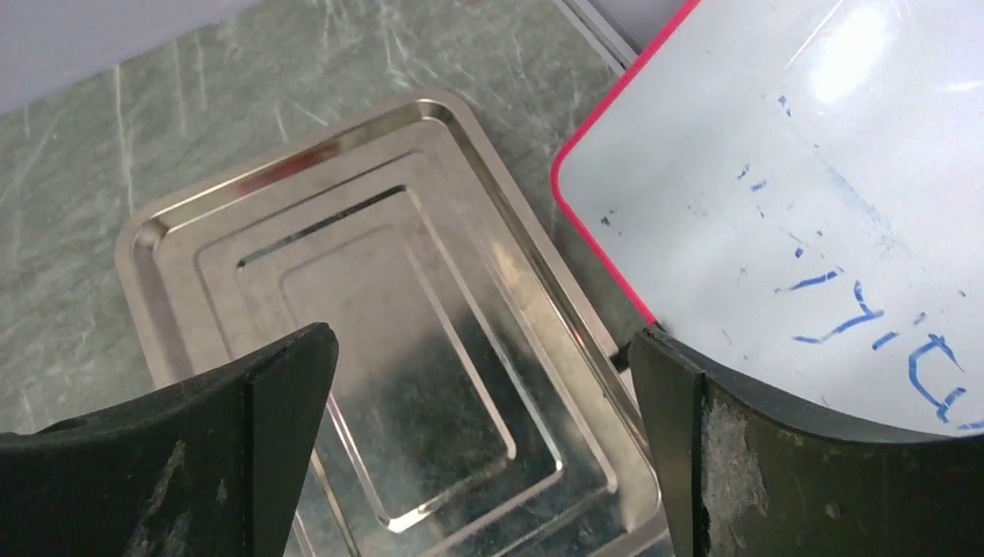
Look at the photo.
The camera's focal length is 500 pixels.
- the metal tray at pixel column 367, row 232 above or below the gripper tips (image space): above
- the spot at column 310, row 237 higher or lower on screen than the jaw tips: higher
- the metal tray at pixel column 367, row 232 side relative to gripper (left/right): left
